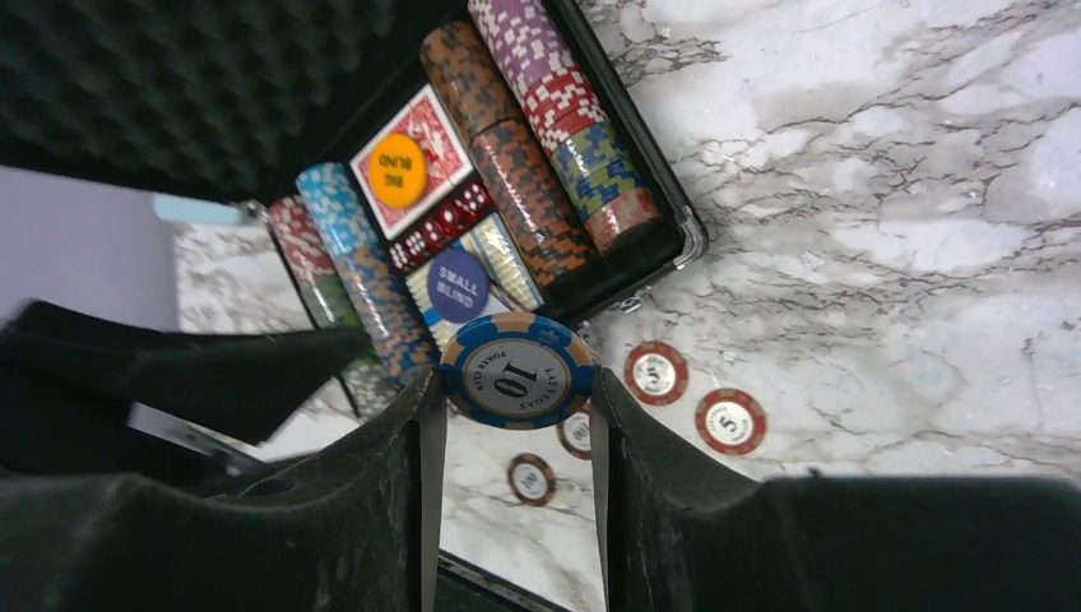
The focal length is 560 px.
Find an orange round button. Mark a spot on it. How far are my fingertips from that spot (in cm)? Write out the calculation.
Where the fingertips would meet: at (524, 379), depth ≈ 14.9 cm
Orange round button: at (395, 166), depth ≈ 36.9 cm
Forward = object depth - fingertip depth = 36.9 - 14.9 = 22.0 cm
Right of the fingertips ≈ -9.3 cm
Down from the fingertips ≈ -11.4 cm
Total distance = √(forward² + right² + down²) = √(22.0² + (-9.3)² + (-11.4)²) = 26.5 cm
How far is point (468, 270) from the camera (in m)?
0.348
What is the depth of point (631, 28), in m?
0.313
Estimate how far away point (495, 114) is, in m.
0.316
